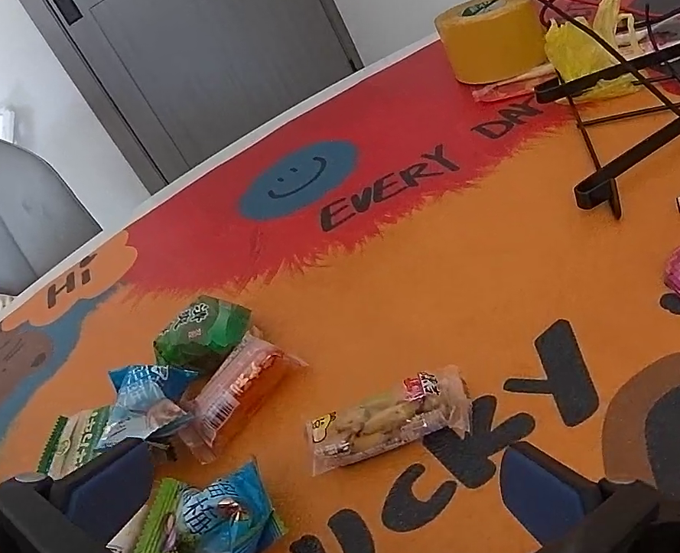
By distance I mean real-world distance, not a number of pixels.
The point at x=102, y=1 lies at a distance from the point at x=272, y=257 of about 156.5 centimetres.
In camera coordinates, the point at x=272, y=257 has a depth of 33.5 centimetres.
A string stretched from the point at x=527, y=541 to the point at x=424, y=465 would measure 4.9 centimetres.
